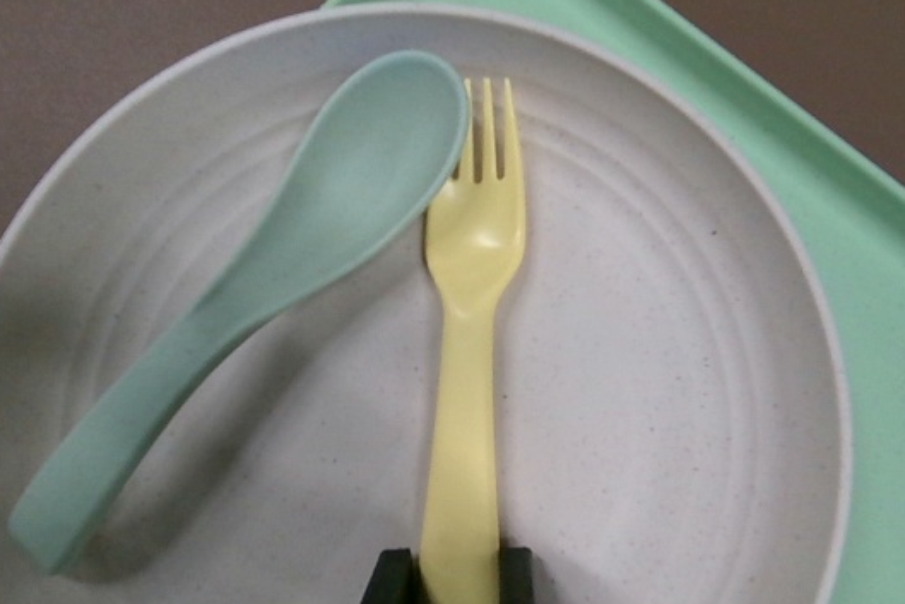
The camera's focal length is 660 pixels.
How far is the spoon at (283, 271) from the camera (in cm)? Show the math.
Real span ≈ 15.1 cm
Edge pixels: (49, 572), (446, 64)
Span in the image = √((446 - 49)² + (572 - 64)²) = 645 px
Depth = focal length · real span / span in the image = 660 · 15.1 / 645 = 15.5 cm
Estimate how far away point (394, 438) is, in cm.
16.9
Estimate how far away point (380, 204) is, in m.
0.171
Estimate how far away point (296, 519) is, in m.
0.165
